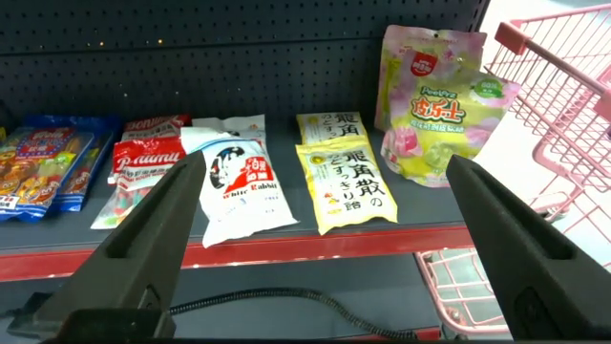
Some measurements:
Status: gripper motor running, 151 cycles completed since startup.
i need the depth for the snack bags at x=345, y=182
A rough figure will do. 0.51 metres
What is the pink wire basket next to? The store shelf
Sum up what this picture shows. A gripper faces a store-style shelf holding packaged snacks and candy, with a pink wire basket beside it.
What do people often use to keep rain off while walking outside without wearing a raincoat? An umbrella
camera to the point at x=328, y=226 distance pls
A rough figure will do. 0.46 metres
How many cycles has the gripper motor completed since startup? 151 cycles
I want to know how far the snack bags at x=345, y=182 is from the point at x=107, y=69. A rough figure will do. 0.46 metres
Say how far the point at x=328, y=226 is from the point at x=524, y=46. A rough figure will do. 0.40 metres
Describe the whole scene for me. Several colorful snack and candy bags rest on a dark shelf with a red front edge and a black pegboard behind it. A pink wire basket is at the right side. Two dark gripper fingers reach in from the bottom of the view, and a dark cable runs below the shelf.
